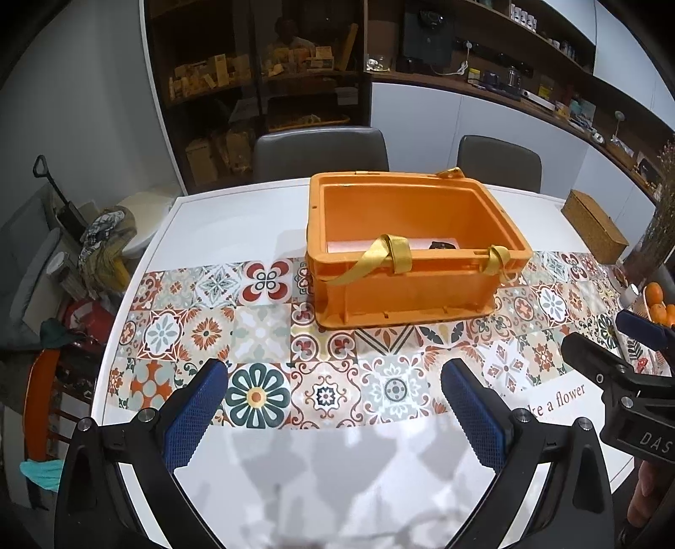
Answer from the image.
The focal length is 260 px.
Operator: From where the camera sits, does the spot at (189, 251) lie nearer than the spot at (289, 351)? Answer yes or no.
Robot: No.
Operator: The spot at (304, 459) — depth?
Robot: Around 26.4 cm.
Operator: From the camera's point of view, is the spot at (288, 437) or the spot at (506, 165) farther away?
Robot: The spot at (506, 165).
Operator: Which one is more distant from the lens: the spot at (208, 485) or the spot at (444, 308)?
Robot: The spot at (444, 308).
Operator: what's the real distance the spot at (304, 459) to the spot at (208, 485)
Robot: Around 13.7 cm.
